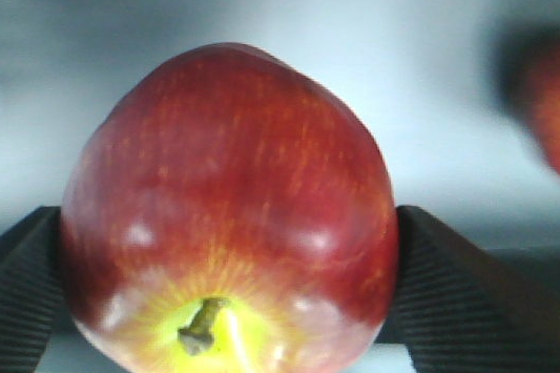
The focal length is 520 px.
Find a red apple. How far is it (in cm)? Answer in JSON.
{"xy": [230, 223], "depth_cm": 8.8}
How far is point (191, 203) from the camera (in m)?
0.089
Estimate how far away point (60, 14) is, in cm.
22.2
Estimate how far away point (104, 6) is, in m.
0.221
